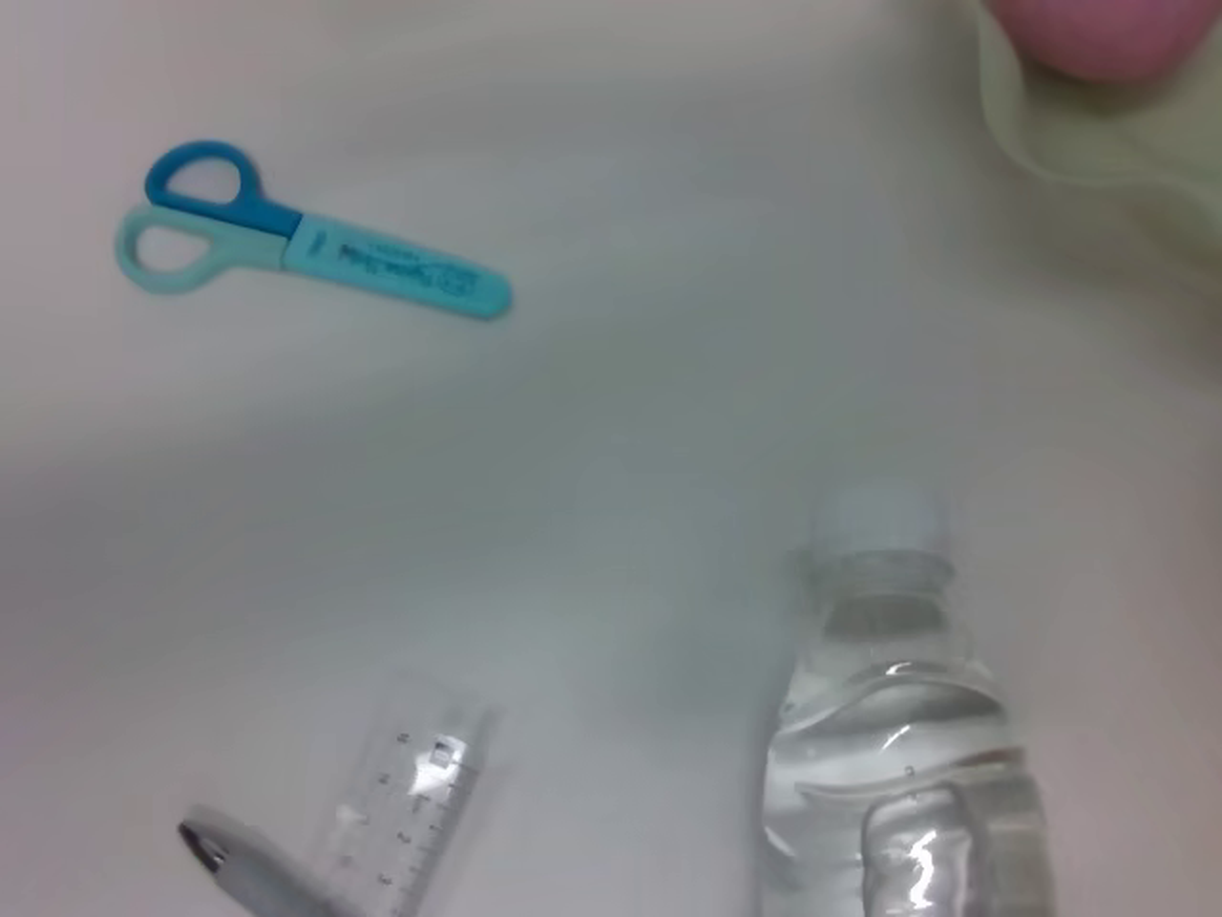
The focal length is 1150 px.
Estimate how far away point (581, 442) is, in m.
0.320
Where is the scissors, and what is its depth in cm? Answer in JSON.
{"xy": [249, 230], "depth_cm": 34.6}
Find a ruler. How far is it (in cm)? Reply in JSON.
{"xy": [384, 841], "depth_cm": 27.9}
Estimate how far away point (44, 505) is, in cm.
32.3
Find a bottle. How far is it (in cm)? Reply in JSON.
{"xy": [902, 797], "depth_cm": 26.3}
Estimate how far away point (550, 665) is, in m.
0.296
